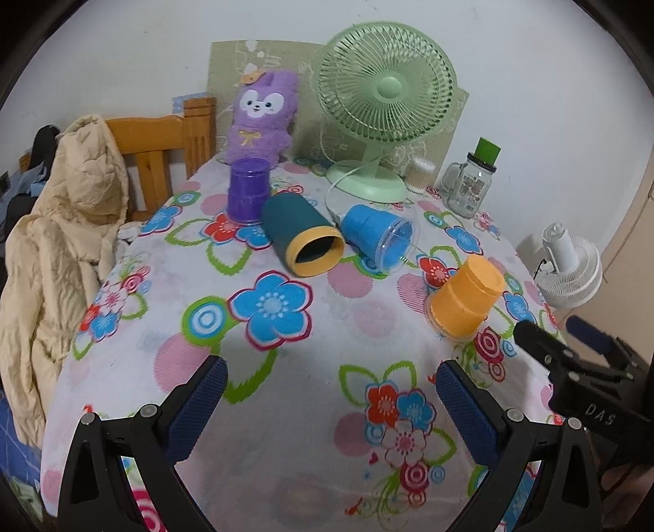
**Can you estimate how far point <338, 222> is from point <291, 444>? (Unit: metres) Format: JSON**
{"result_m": 0.303}

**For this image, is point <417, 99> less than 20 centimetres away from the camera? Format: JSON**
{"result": false}

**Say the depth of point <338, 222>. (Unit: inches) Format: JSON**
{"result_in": 14.6}

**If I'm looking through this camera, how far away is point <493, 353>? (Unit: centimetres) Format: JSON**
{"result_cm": 25.4}

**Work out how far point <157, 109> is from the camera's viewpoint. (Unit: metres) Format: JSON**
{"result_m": 0.395}

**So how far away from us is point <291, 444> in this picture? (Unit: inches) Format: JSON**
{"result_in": 6.4}

